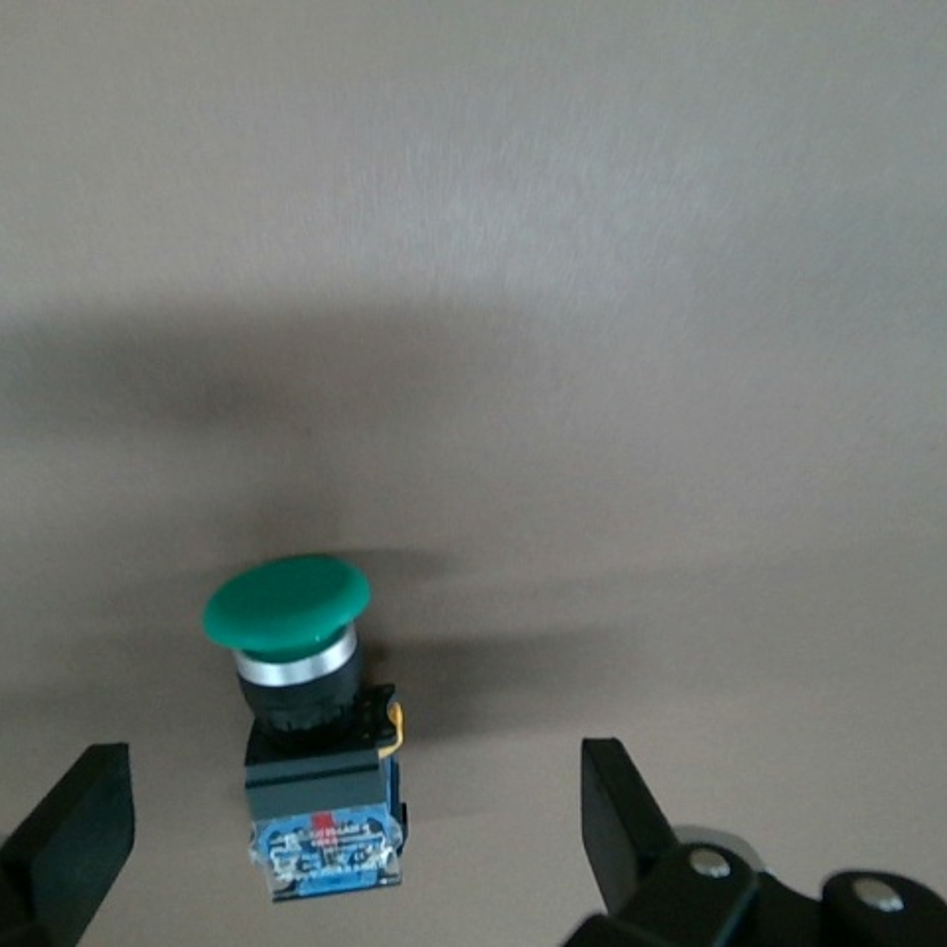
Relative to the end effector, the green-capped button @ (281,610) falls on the left.
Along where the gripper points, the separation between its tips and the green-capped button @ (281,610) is 0.01 meters.
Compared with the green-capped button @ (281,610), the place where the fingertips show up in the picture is lower.
